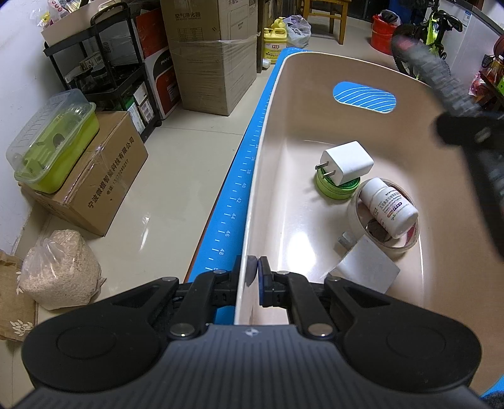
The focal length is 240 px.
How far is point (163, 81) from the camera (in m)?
0.882
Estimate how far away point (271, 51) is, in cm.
119.1
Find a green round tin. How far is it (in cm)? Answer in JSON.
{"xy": [333, 188], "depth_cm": 23.7}
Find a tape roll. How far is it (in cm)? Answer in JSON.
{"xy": [406, 245], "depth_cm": 20.3}
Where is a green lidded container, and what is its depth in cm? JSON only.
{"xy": [53, 141], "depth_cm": 51.3}
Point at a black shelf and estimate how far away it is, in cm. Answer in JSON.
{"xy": [107, 63], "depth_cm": 58.8}
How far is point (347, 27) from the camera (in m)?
1.843
